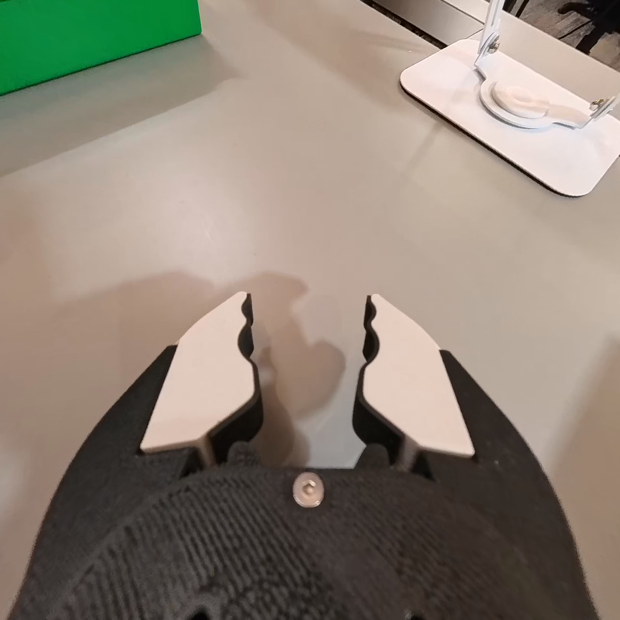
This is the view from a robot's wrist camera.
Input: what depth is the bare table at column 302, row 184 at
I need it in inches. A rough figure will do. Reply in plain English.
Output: I'd estimate 9 inches.
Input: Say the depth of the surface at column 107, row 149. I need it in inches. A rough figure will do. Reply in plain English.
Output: Somewhere near 8 inches.
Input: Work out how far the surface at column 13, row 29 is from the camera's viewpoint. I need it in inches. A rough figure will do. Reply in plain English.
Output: Close to 8 inches.
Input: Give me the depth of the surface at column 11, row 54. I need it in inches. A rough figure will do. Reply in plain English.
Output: I'd estimate 8 inches.
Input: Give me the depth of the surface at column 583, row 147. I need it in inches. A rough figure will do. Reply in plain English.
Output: Around 11 inches.
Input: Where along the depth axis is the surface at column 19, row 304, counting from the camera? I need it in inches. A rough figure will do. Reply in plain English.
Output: Roughly 6 inches from the viewpoint.
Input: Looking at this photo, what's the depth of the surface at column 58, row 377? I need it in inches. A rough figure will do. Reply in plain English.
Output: Roughly 6 inches from the viewpoint.
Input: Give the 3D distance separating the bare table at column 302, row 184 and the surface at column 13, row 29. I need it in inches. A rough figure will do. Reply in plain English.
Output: 10 inches or so.
